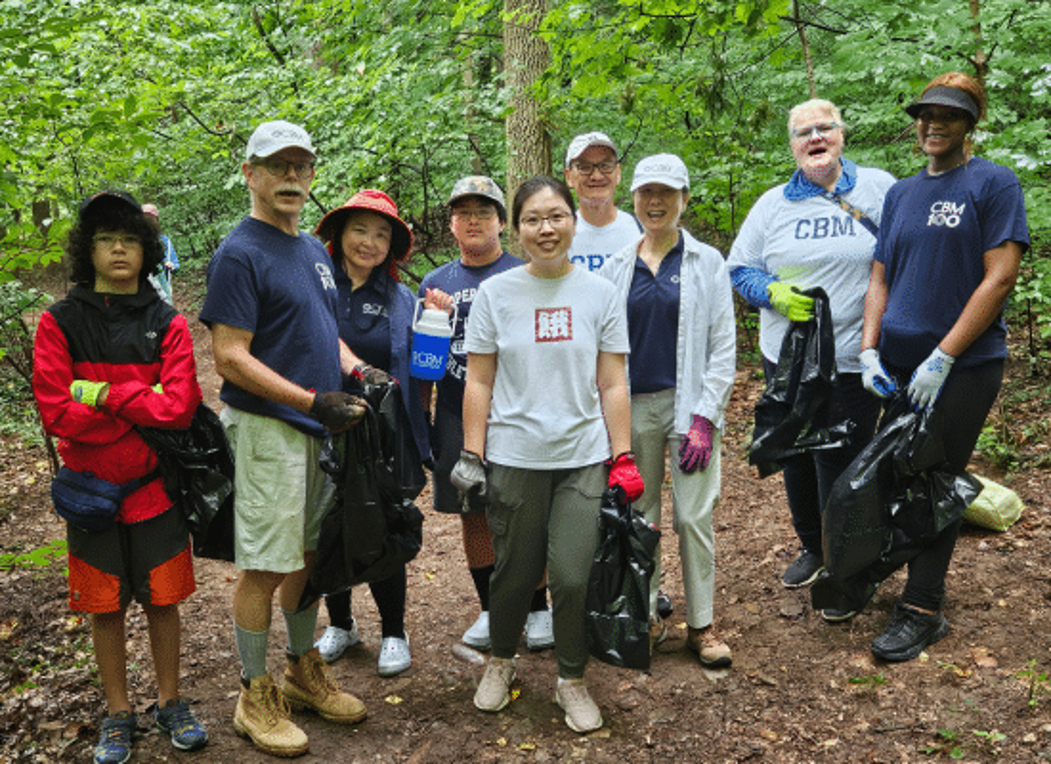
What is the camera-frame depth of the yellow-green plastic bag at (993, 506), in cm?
428.1
